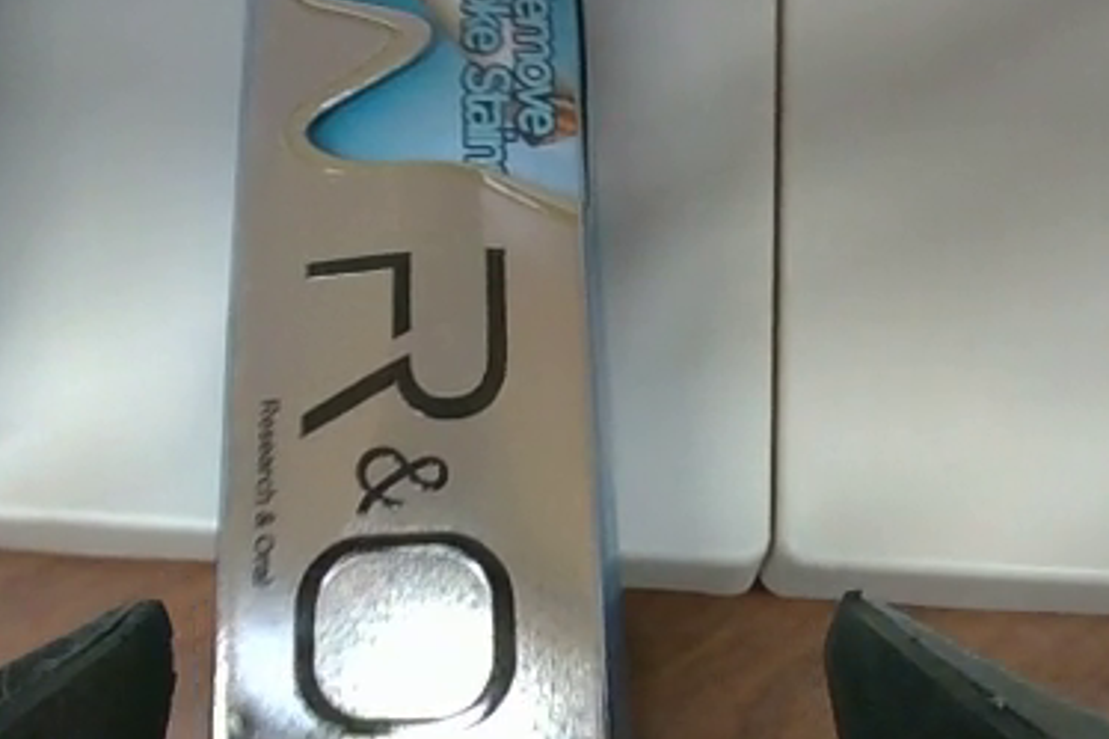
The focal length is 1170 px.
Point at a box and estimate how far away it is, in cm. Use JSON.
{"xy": [419, 719], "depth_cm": 13.2}
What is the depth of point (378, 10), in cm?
16.0
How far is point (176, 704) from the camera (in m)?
0.205
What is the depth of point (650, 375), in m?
0.186
